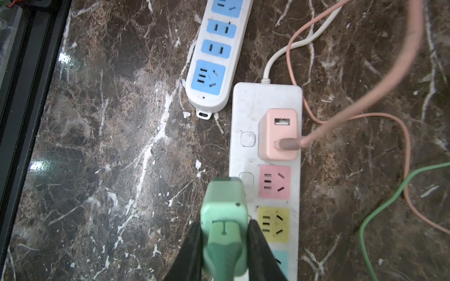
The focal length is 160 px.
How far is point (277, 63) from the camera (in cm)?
21.1
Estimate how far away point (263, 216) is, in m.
0.168
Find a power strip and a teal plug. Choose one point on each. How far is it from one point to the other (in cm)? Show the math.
Power strip: pixel (216, 54), depth: about 18.2 cm
Teal plug: pixel (224, 213), depth: about 8.1 cm
Difference in the image plane: about 12.8 cm
Depth difference = 18.2 - 8.1 = 10.1 cm
Distance = sqrt(difference in the image plane^2 + depth difference^2) = sqrt(12.8^2 + 10.1^2) = 16.3 cm
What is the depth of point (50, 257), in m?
0.197
